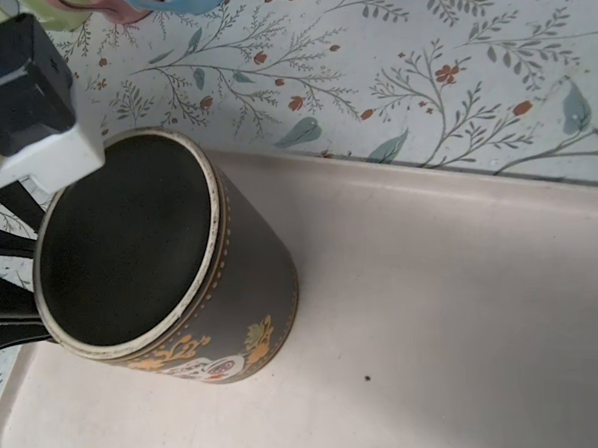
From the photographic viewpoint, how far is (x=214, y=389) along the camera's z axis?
252 millimetres

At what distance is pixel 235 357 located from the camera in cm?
20.2

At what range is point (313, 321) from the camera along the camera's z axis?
253mm

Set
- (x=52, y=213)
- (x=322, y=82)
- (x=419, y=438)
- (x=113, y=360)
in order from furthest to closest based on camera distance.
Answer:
(x=322, y=82), (x=419, y=438), (x=52, y=213), (x=113, y=360)

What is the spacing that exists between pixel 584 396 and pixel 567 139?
0.12 meters

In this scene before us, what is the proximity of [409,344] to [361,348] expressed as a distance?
0.081 ft

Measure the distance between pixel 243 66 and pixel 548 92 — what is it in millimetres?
203

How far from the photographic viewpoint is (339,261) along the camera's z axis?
10.31 inches

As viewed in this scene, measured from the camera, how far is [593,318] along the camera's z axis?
0.22m

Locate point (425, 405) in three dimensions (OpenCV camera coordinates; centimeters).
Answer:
(6.1, 8.6, 22.4)

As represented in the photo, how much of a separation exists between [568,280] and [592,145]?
7.1cm

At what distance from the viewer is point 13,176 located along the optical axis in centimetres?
13.0

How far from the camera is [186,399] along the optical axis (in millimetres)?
254

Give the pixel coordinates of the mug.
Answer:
[160, 259]

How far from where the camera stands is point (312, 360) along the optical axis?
24.4 cm

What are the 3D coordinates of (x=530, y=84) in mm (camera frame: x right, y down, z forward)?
(128, -74, 276)

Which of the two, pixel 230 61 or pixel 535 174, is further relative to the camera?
pixel 230 61

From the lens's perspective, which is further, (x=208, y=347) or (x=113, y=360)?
(x=208, y=347)
